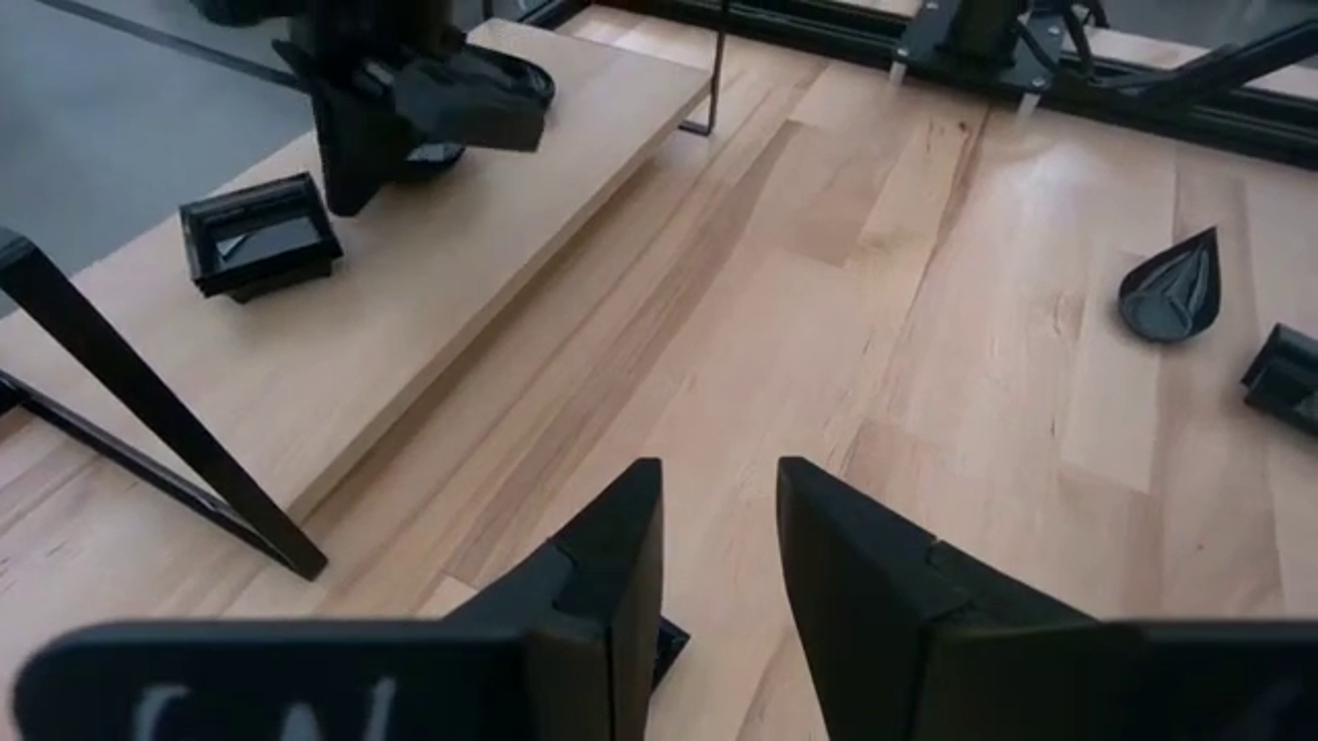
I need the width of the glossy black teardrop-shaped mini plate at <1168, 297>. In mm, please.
64
